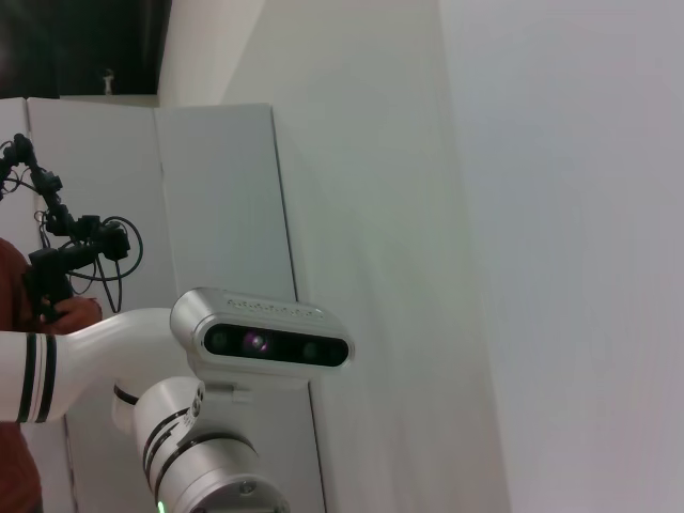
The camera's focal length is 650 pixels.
Query: Seen from the camera, which is farther off, the point at (344, 185) or the point at (470, 93)? Tell me briefly.
Result: The point at (344, 185) is deeper.
Query: I'd like to know which is nearer the camera: the point at (482, 208) or the point at (401, 21). Tell me briefly.
Result: The point at (482, 208) is the nearer one.
Query: Is the point at (34, 32) nearer the camera than the point at (359, 310), or is it the reverse? Tell me briefly.
Result: the point at (359, 310)
Query: does the camera sit more than 0.59 m from the point at (406, 430)
Yes or no?
Result: Yes
